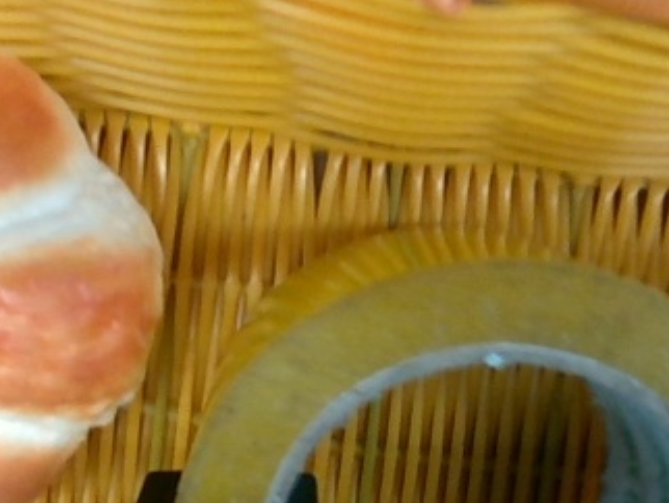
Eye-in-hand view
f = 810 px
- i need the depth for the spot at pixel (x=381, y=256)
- ~5.7 inches
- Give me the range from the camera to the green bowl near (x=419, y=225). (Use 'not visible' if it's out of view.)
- not visible
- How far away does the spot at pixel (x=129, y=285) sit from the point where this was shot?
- ~5.6 inches
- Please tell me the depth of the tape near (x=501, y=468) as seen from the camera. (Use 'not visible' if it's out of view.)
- ~7.6 inches
